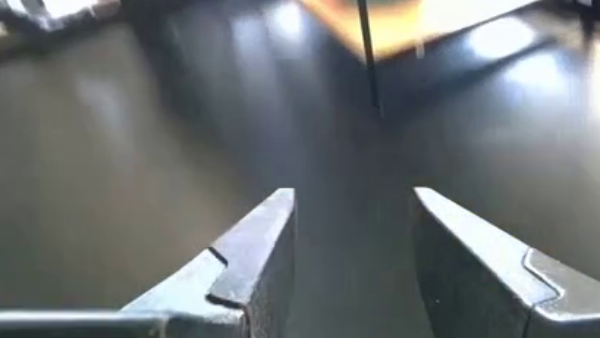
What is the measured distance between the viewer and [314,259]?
0.848ft

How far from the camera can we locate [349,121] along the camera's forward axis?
0.349 metres

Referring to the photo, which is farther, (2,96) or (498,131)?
(2,96)

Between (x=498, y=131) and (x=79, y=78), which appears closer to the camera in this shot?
(x=498, y=131)

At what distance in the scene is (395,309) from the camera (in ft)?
0.735

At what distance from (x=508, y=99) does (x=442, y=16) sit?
0.254ft

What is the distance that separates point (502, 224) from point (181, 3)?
0.550 meters

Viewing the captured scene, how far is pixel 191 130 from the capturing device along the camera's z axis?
1.283 feet

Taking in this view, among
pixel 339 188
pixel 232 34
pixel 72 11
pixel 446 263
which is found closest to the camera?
pixel 446 263

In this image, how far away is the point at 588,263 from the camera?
0.711ft

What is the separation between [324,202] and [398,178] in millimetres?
47

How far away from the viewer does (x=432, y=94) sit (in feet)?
1.154

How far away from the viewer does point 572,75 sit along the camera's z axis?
329mm

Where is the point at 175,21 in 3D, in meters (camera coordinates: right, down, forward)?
(-0.160, -0.191, 0.613)

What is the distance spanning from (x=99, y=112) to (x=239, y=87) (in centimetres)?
13.7

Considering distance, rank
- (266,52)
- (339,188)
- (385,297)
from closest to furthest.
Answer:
(385,297), (339,188), (266,52)

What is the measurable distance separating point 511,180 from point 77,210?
0.936ft

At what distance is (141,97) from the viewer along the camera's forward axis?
458mm

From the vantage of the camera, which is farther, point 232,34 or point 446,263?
point 232,34

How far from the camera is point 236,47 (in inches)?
19.72

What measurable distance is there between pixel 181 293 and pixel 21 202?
1.177 ft

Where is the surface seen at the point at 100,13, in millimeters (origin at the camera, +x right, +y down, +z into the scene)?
(-268, -209, 642)

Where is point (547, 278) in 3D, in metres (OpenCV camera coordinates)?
(0.035, 0.015, 0.066)
